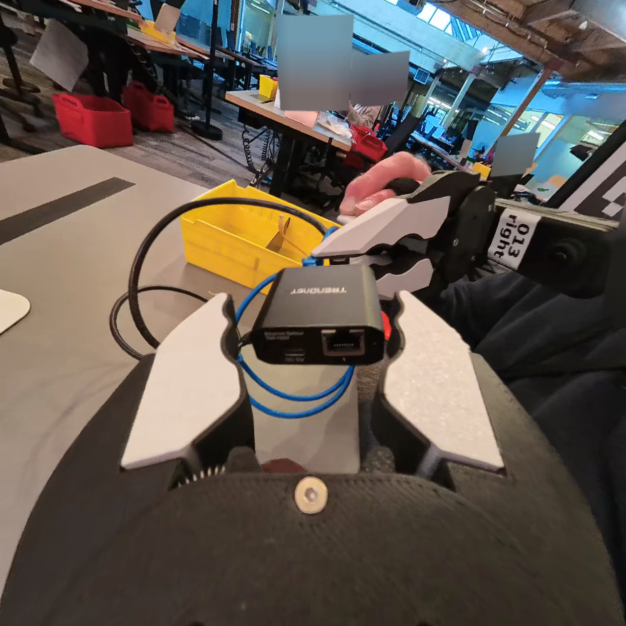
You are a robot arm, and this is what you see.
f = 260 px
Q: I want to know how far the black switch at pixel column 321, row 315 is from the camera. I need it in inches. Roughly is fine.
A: 4 inches
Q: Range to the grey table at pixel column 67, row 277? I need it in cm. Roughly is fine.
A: 39 centimeters
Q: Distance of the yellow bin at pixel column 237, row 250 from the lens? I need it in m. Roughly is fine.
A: 0.44 meters
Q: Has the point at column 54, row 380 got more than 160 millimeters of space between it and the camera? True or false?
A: true
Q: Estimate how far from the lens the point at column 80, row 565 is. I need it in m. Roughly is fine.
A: 0.04 meters
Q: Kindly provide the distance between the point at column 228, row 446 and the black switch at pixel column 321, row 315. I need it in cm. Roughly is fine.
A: 5 centimeters
